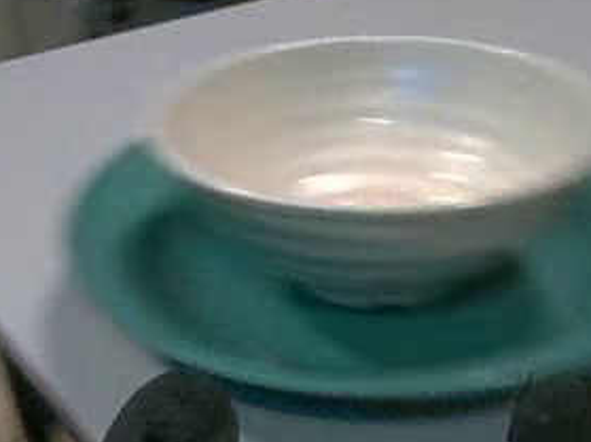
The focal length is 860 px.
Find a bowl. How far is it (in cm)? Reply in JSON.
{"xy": [384, 166], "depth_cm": 34.3}
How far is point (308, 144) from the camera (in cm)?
35.1
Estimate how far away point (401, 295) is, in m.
0.284
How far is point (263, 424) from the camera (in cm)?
27.4
